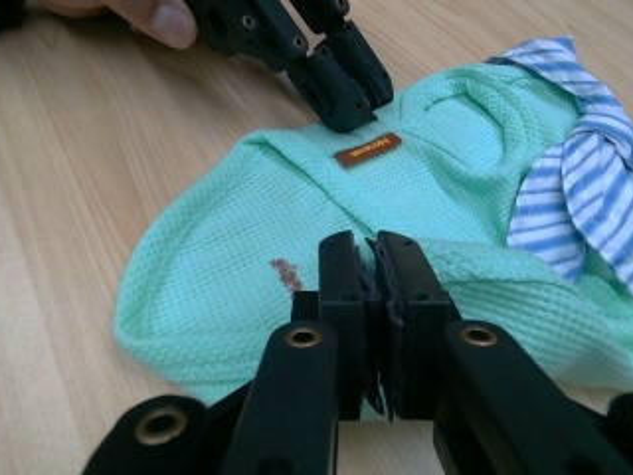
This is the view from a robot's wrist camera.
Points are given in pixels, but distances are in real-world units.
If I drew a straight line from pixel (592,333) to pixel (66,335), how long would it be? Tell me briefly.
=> ~6.6in
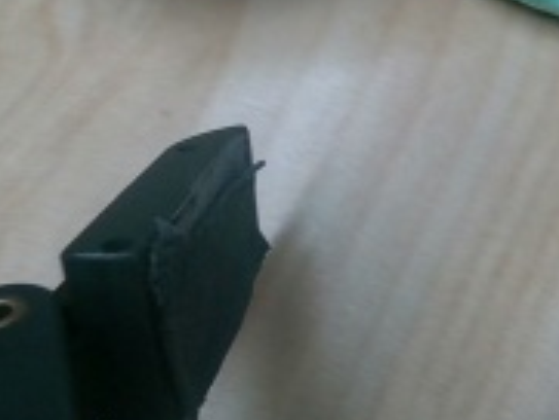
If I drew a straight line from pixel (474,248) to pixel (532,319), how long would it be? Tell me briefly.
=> ~0.6in
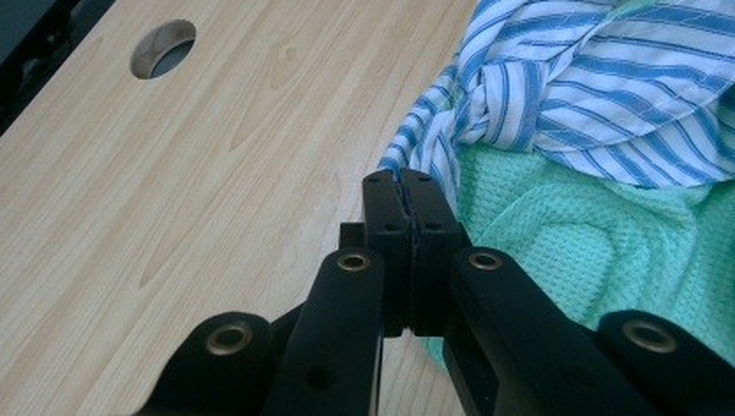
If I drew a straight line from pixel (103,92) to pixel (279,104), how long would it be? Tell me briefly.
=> ~5.2in
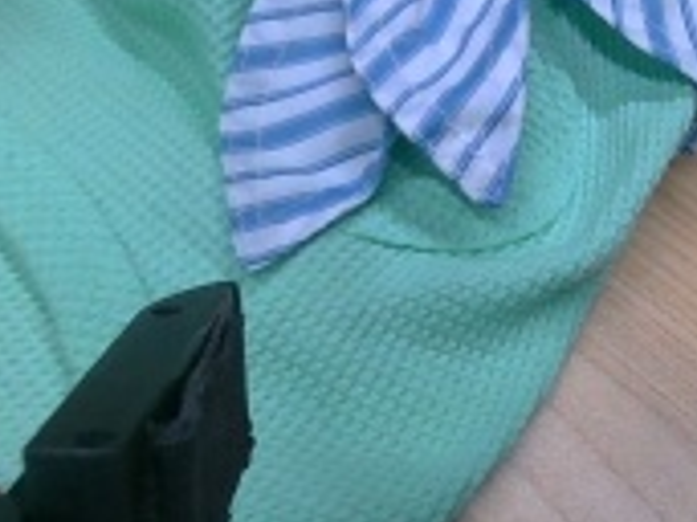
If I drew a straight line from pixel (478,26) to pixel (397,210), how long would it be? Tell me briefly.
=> ~1.4in
